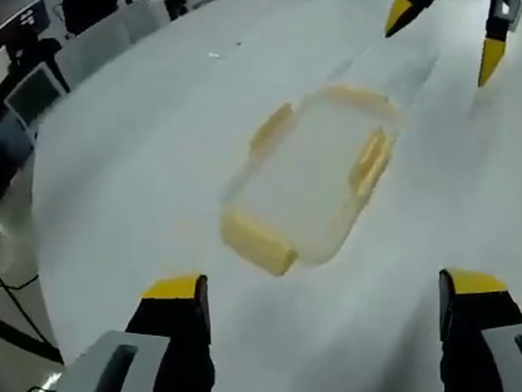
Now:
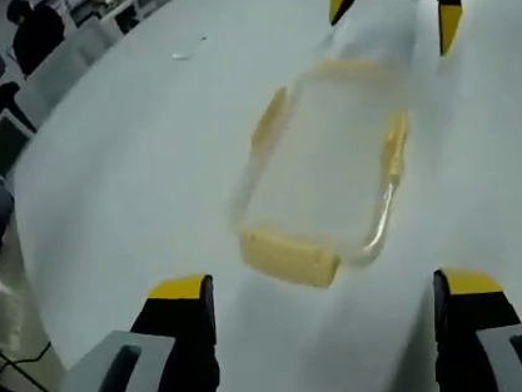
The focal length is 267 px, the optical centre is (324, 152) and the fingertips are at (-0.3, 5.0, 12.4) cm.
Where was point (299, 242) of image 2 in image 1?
[268, 232]
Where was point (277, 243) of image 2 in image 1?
[250, 229]
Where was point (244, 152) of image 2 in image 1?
[244, 152]
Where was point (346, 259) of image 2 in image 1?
[303, 255]
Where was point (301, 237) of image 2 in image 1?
[269, 228]
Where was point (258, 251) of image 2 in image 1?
[234, 233]
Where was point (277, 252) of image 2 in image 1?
[248, 237]
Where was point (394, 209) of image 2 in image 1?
[354, 224]
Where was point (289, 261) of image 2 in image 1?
[255, 246]
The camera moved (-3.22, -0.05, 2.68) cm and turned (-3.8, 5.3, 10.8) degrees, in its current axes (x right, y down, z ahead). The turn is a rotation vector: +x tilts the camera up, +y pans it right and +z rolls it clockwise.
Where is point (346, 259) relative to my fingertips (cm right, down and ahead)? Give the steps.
Same point in image 1: (303, 255)
Lens distortion: small
Corrected for the turn = (303, 255) rotated by (3.8, -5.3, -10.8) degrees = (297, 240)
Parallax in x = 297 - 346 = -49 px
Pixels from centre = 297 - 324 = -27 px
Depth = (focal length * move right - pixels from centre * move ahead) / parallax = (267 * (-3.22) - (-27) * 2.68) / (-49) = (-859.74 - (-72.36)) / (-49) = -787.38 / (-49) = 16.1 cm
Right of the camera: about 1.4 cm
Down from the camera: about 6.9 cm
Offset = (right, down, depth) - fingertips = (1.4, 6.9, 16.1) - (-0.3, 5.0, 12.4) = (1.7, 1.9, 3.7) cm
Would the fingertips close on that exact spot? no
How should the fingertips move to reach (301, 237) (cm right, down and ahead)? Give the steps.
Same point in image 1: (269, 228)
Lens distortion: small
Corrected for the turn = (269, 228) rotated by (3.8, -5.3, -10.8) degrees = (258, 222)
Parallax in x = 258 - 301 = -43 px
Pixels from centre = 258 - 324 = -66 px
Depth = (focal length * move right - pixels from centre * move ahead) / parallax = (267 * (-3.22) - (-66) * 2.68) / (-43) = (-859.74 - (-176.88)) / (-43) = -682.86 / (-43) = 15.9 cm
Right of the camera: about -1.5 cm
Down from the camera: about 5.3 cm
Offset = (right, down, depth) - fingertips = (-1.5, 5.3, 15.9) - (-0.3, 5.0, 12.4) = (-1.2, 0.3, 3.5) cm
Would the fingertips close on that exact spot? no
